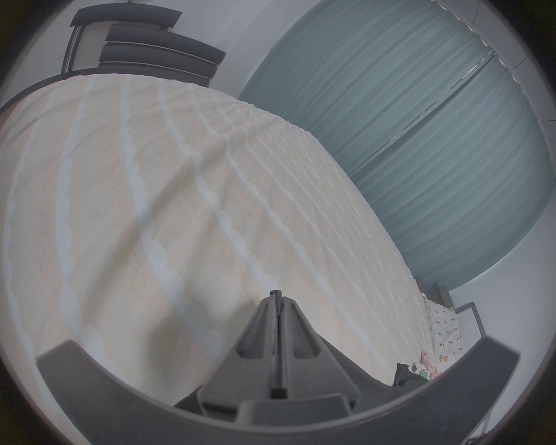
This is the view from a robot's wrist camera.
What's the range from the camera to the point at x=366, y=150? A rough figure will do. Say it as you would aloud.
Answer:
one hundred seventeen centimetres
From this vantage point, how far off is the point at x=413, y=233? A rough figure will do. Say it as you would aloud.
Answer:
one hundred twelve centimetres
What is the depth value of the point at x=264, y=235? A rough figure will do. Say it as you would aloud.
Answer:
nineteen centimetres
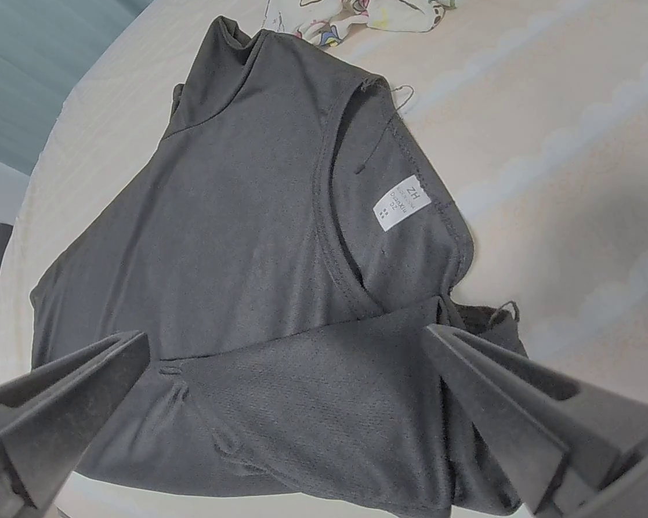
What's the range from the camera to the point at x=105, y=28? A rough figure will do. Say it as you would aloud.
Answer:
ninety-nine centimetres
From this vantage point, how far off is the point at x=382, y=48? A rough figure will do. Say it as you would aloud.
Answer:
twenty centimetres
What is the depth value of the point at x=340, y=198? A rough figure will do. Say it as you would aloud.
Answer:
nineteen centimetres
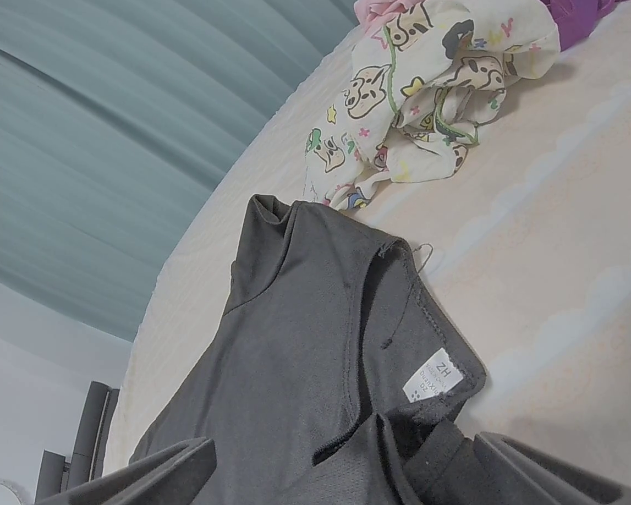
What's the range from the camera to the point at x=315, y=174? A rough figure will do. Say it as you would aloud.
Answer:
twenty-nine centimetres
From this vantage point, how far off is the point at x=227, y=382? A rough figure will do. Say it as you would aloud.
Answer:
twenty-eight centimetres
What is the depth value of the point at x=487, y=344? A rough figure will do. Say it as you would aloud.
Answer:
twelve centimetres
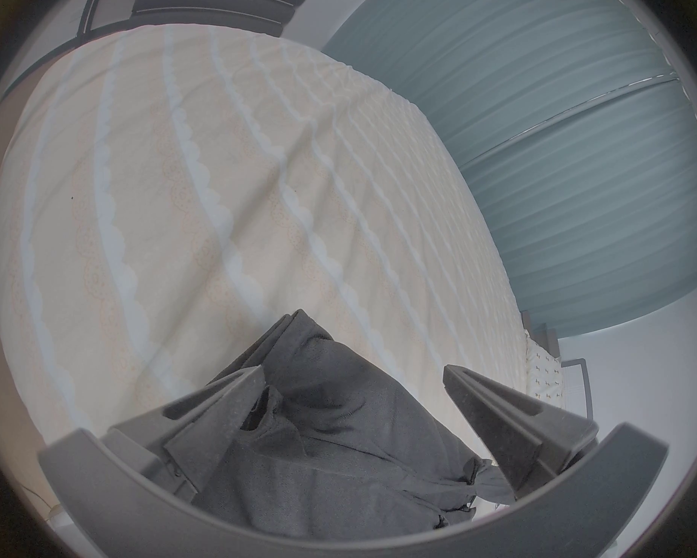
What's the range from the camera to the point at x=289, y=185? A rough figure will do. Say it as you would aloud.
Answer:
eighteen centimetres
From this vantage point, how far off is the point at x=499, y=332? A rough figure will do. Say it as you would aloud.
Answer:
fifty-four centimetres
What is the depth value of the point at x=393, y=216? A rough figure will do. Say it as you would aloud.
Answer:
twenty-eight centimetres
